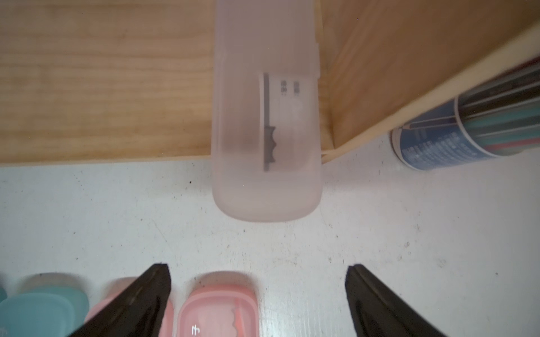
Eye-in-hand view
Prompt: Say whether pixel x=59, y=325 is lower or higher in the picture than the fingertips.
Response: Lower.

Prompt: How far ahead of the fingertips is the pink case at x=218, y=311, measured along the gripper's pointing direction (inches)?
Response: ~1.6in.

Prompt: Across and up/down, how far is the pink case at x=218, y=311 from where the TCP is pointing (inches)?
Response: 1.6in left, 4.1in down.

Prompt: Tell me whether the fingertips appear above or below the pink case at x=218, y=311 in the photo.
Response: Above.

